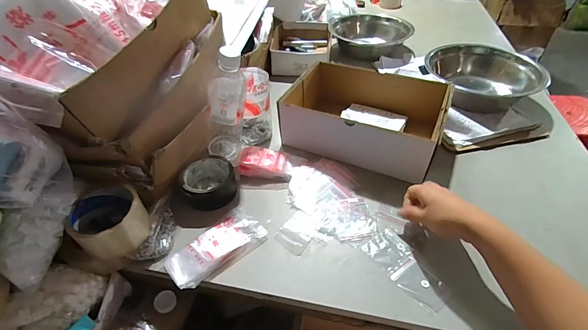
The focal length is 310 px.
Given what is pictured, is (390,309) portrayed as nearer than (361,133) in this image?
Yes

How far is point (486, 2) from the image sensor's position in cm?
175.7

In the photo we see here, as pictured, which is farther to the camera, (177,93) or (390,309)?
(177,93)

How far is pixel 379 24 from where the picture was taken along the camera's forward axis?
1025mm

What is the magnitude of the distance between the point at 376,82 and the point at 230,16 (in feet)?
1.316

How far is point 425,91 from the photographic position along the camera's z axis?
2.084ft

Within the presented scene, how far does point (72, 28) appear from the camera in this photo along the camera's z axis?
394mm

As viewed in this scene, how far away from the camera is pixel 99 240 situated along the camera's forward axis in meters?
0.400

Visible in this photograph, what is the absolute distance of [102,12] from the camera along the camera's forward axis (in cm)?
40.6

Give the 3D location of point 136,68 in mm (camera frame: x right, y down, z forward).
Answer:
(-208, -128, 412)

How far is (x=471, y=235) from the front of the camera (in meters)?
0.377

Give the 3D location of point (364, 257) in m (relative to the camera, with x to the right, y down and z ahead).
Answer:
(0.103, 0.135, 0.454)

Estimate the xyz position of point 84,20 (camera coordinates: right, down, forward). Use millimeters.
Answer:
(-263, -182, 392)

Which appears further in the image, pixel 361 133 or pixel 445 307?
pixel 361 133

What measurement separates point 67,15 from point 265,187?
0.371 m

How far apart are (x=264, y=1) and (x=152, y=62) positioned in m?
0.491

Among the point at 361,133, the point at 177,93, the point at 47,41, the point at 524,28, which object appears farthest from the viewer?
the point at 524,28

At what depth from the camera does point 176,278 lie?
1.407ft

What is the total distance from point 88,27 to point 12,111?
0.453 ft

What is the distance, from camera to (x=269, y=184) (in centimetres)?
57.6

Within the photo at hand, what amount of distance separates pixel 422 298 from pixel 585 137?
1394 mm

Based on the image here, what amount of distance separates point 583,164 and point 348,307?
542 millimetres

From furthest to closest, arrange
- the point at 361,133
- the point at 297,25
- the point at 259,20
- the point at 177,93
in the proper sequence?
the point at 297,25 > the point at 259,20 > the point at 361,133 > the point at 177,93
